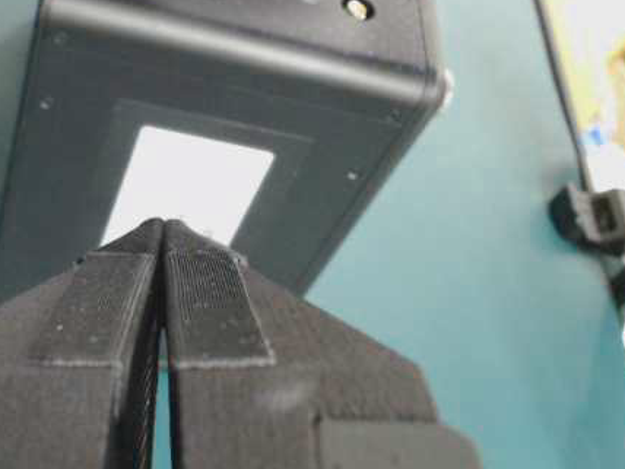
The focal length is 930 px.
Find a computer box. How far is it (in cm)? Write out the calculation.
Position in the image: (237, 6)
Edges: (27, 84), (446, 84)
Apparent span = 446 - 27 = 419 px
Actual span ≈ 12.0 cm
Distance from the camera = focal length × actual span / apparent span = 930 × 12.0 / 419 = 26.6 cm
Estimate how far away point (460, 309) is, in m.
0.474
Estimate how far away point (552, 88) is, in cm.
60.1
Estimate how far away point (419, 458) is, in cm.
7.6
